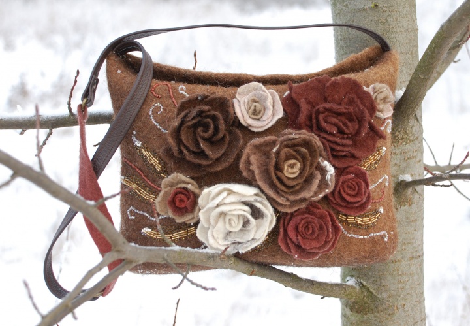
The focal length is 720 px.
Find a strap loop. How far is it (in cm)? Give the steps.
Location: (135, 107)
Edge pixels: (44, 266), (344, 23)
Size in pixels = sqrt((344 - 44)**2 + (266 - 23)**2) = 386 px
Physical size ~ 44.6 cm
Depth = focal length * physical size / size in pixels = 720 * 44.6 / 386 = 83.2 cm
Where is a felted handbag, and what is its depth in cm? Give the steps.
Location: (250, 157)
Edge pixels: (83, 139), (389, 168)
Size in pixels = sqrt((389 - 83)**2 + (168 - 139)**2) = 307 px
Physical size ~ 34.9 cm
Depth = focal length * physical size / size in pixels = 720 * 34.9 / 307 = 81.9 cm
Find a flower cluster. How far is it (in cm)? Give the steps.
Location: (275, 164)
Edge pixels: (157, 199), (390, 113)
Size in pixels = sqrt((390 - 157)**2 + (199 - 113)**2) = 248 px
Physical size ~ 27.7 cm
Depth = focal length * physical size / size in pixels = 720 * 27.7 / 248 = 80.4 cm
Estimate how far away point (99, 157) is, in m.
0.83
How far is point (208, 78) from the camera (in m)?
0.88
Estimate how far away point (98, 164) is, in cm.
83.9
